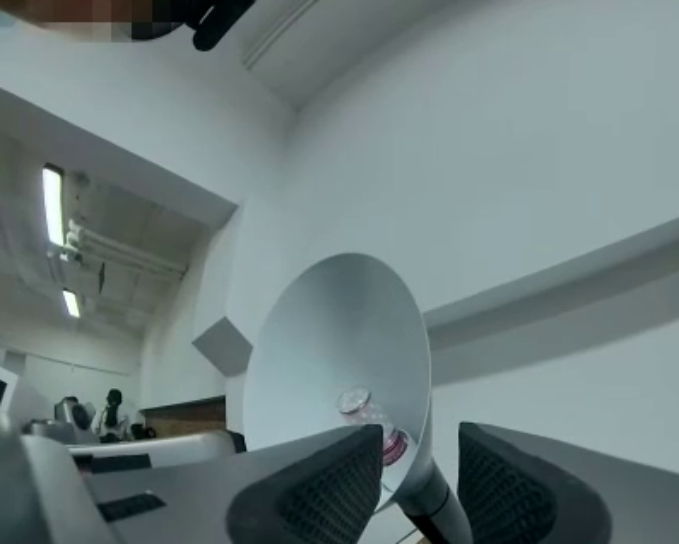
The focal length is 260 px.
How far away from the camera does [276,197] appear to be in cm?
125.7

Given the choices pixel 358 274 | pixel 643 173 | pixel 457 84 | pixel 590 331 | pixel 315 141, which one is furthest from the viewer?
pixel 315 141

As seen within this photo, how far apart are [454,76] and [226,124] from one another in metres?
1.119

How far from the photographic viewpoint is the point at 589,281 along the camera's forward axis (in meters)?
0.399

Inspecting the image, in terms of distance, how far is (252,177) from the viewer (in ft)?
4.245

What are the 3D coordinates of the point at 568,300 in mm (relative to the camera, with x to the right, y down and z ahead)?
(502, 55, 424)

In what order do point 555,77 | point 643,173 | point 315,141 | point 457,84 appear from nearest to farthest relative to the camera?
point 643,173 < point 555,77 < point 457,84 < point 315,141

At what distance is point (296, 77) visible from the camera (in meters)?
1.559

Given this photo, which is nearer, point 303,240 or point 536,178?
point 536,178

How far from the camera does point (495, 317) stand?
0.546 metres

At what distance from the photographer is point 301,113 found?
1.660 meters

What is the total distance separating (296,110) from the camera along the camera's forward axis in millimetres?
1755

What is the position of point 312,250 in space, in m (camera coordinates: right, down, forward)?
(-0.096, -0.074, 0.932)

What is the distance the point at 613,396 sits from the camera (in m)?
0.290

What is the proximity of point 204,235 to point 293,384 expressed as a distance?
2.999 meters

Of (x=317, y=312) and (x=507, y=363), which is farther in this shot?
(x=507, y=363)

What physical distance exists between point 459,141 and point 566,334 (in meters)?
0.573

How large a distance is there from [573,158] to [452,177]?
0.958 feet

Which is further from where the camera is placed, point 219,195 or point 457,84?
point 219,195

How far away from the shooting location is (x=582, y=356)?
365 mm

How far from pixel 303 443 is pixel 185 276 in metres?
3.308

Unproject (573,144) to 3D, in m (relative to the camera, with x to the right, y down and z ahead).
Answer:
(0.478, -0.300, 0.384)

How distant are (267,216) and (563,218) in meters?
1.072
